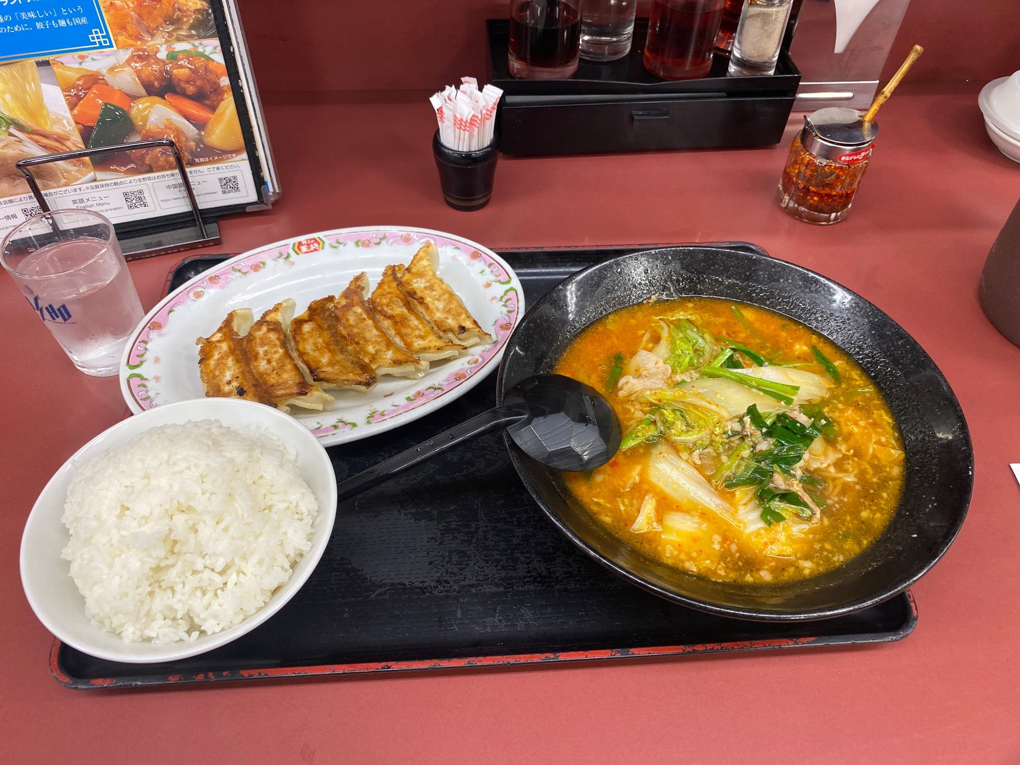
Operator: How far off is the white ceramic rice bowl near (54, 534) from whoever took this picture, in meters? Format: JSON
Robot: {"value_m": 0.353}
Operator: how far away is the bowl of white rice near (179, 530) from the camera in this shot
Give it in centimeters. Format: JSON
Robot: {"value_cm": 34.6}
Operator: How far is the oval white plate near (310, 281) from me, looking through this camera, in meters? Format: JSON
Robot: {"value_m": 0.522}
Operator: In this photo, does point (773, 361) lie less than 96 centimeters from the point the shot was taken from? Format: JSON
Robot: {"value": true}
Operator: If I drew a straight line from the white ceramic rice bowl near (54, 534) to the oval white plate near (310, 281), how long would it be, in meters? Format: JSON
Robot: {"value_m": 0.219}
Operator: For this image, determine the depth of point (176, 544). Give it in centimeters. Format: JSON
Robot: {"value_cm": 34.9}
